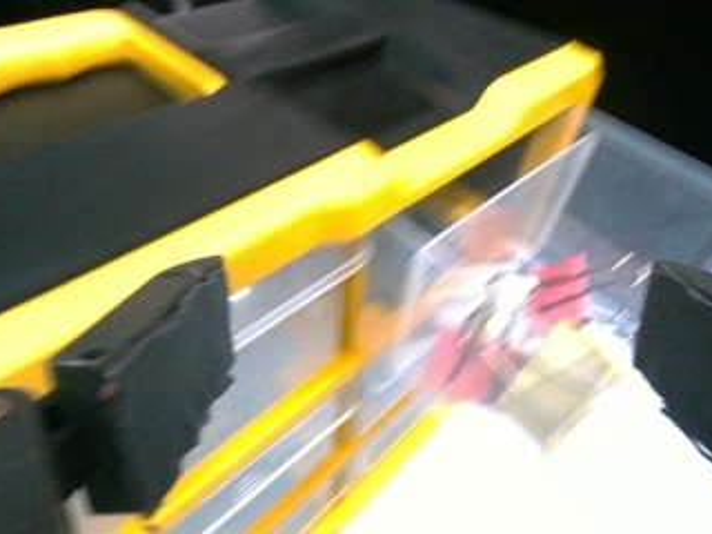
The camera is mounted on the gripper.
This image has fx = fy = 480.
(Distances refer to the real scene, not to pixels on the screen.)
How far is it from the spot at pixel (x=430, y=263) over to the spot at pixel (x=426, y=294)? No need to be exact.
19 millimetres
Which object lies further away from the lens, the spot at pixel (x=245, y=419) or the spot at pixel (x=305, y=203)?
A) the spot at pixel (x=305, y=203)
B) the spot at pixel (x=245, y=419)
B) the spot at pixel (x=245, y=419)
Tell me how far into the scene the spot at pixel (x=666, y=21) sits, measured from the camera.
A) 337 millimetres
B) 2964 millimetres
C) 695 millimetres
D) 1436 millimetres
C) 695 millimetres
